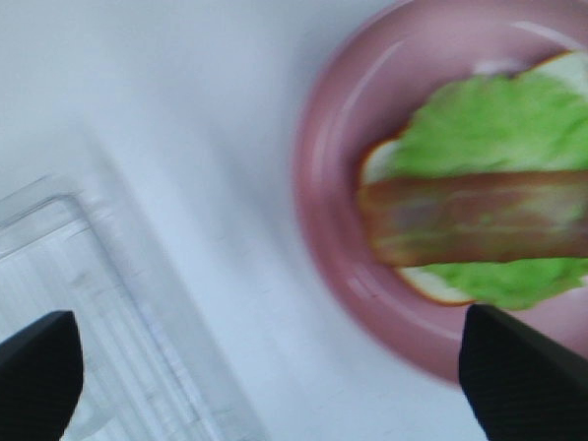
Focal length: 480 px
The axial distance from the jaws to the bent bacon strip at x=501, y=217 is 0.112 m.
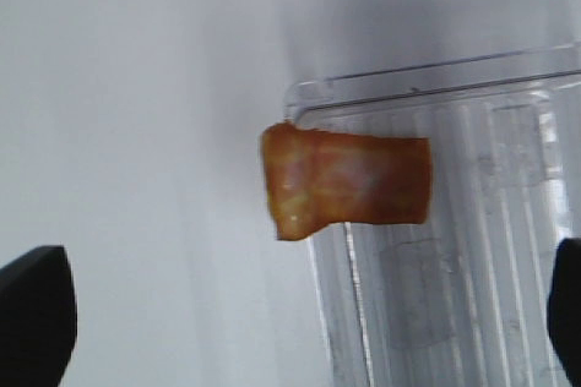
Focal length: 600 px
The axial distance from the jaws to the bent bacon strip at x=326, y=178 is 0.154 m.
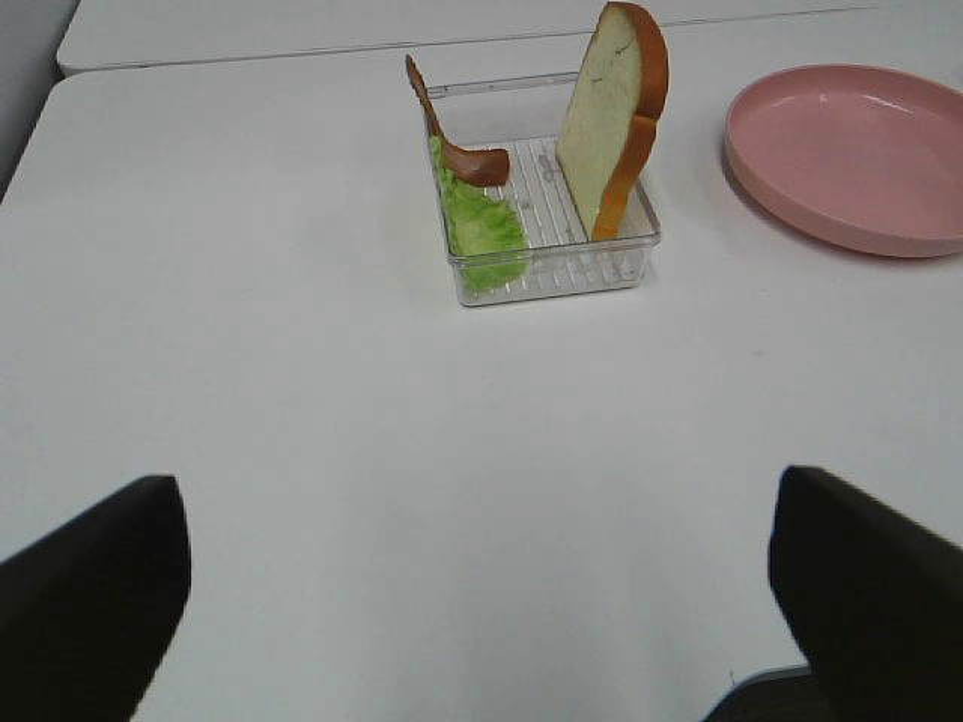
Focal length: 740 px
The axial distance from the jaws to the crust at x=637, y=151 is 0.364 m.
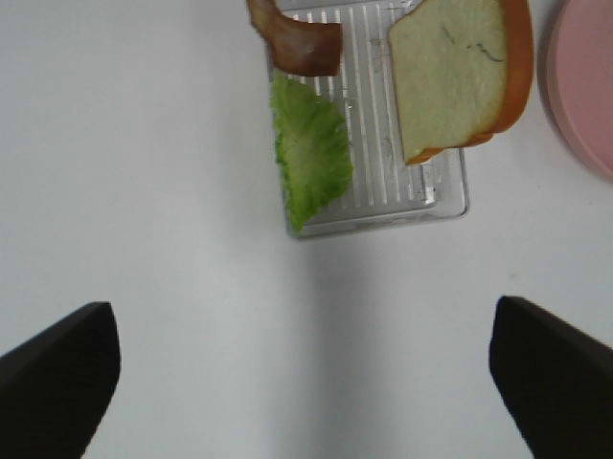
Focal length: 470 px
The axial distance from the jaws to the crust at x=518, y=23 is 0.165 m.
